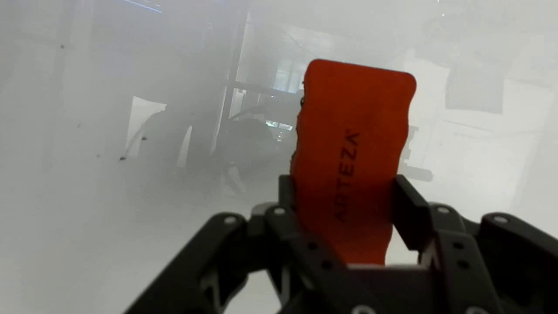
For this photo, is point 83,55 or the duster near 354,162 closer to the camera? the duster near 354,162
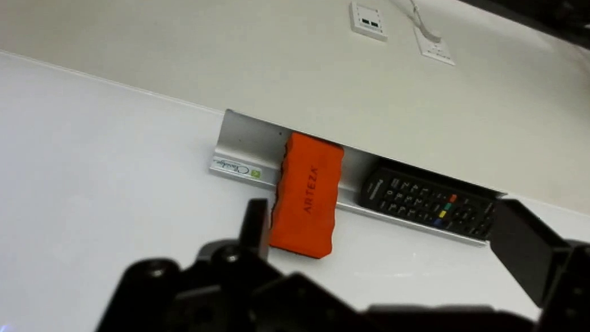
For this photo, is point 28,223 or the silvery curved tray near 249,141 closer to the camera? point 28,223
